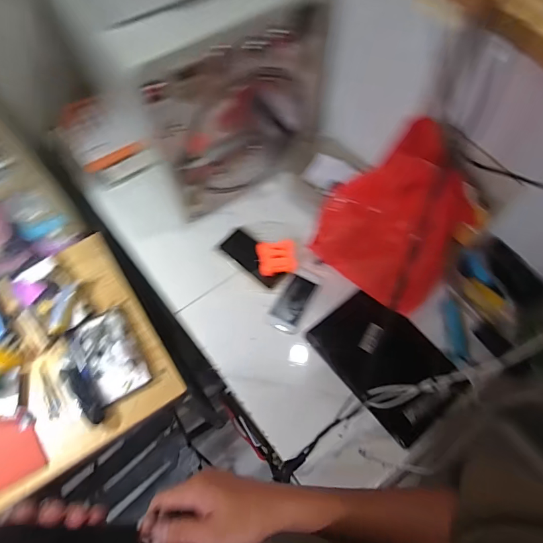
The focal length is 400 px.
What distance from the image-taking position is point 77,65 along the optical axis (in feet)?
2.774

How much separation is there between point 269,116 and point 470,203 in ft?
1.339

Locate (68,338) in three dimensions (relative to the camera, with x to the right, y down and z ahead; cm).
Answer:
(-42.4, 14.6, 85.2)

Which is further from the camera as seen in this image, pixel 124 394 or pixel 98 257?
pixel 98 257

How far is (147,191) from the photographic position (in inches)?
35.65

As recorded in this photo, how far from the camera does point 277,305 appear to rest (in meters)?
0.793

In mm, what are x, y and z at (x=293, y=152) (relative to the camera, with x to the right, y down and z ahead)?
(51, -253, 889)

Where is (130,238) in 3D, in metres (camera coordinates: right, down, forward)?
(-0.303, -0.065, 0.892)

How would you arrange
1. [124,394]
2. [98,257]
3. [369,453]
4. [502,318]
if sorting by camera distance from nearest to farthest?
[369,453] < [502,318] < [124,394] < [98,257]

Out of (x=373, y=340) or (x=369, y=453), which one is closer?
(x=369, y=453)

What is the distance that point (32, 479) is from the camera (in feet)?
2.373

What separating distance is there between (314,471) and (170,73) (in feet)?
2.133

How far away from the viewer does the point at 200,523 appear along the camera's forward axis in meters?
0.354

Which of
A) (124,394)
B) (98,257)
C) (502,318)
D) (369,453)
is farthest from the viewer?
(98,257)

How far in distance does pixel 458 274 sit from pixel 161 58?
611 millimetres

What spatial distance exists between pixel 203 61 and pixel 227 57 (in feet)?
0.129

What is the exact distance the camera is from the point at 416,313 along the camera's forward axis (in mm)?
748

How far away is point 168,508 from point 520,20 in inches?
19.48

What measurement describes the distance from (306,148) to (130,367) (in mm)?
603

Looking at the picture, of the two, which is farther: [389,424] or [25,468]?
[25,468]

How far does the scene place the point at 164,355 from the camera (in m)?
0.844

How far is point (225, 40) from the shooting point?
598 mm

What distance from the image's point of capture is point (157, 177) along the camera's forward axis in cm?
91.3
